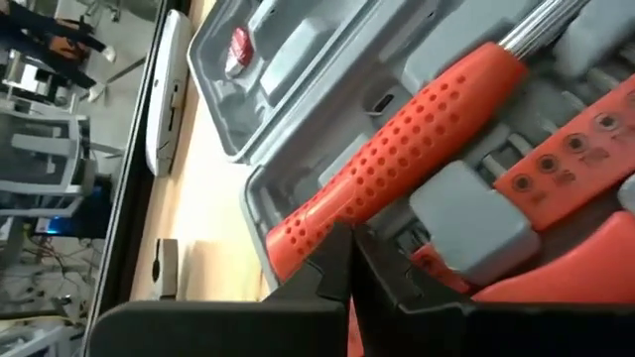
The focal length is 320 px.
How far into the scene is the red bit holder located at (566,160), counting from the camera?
8 centimetres
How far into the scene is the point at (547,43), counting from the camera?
9 centimetres
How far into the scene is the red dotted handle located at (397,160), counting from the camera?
10 centimetres
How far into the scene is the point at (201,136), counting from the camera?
24 centimetres
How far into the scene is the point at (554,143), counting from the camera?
8 centimetres
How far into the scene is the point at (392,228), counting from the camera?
11 centimetres
